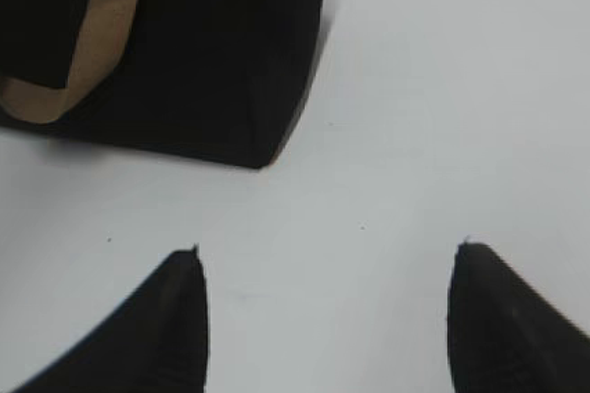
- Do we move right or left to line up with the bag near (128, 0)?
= left
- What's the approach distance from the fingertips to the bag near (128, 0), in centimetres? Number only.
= 25.5
